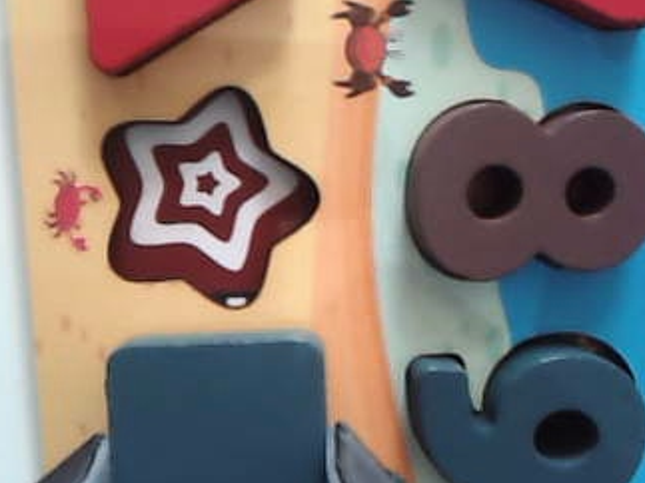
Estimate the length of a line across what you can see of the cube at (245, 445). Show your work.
Real span ≈ 3.2 cm
Edge pixels: (110, 449), (325, 443)
Span in pixels = √((325 − 110)² + (449 − 443)²) = 215 px
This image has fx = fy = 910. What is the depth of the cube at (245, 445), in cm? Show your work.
Depth = focal length × real span / span in pixels = 910 × 3.2 / 215 = 13.5 cm
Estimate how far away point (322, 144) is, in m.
0.144
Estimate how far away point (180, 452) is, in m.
0.134
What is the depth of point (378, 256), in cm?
14.8
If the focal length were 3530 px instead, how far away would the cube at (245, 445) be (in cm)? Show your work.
Depth = focal length × real span / span in pixels = 3530 × 3.2 / 215 = 52.5 cm
